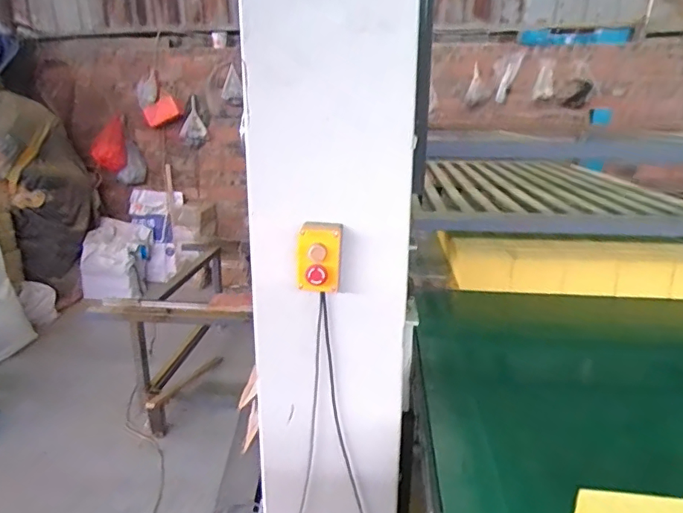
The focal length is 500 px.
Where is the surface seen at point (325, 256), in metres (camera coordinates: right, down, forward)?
(-0.028, -0.001, 0.851)

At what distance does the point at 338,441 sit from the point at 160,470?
4.036 ft

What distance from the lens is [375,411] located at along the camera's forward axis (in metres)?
0.986

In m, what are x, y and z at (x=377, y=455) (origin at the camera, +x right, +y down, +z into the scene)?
(0.073, 0.403, 1.012)

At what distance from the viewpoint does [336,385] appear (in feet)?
3.153

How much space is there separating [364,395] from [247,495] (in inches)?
18.40

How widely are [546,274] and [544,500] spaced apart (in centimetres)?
87.8

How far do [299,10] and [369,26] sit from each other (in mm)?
120

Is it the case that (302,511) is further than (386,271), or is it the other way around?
(302,511)

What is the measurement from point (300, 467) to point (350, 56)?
80.3 centimetres

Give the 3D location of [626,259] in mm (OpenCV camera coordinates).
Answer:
(852, 10, 1524)

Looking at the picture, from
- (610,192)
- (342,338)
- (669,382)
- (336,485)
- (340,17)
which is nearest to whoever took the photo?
(340,17)

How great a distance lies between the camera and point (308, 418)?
39.26 inches

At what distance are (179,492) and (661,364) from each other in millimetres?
1756

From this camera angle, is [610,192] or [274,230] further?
[610,192]

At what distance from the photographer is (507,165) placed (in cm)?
268.1

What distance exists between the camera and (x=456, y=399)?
1024mm

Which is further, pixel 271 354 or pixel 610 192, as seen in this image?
pixel 610 192

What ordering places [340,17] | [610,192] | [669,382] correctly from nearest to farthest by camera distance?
[340,17], [669,382], [610,192]

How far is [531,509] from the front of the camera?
771 millimetres

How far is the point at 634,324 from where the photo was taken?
5.366 feet

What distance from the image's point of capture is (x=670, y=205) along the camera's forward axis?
182.4cm

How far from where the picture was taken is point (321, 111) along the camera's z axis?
2.860ft
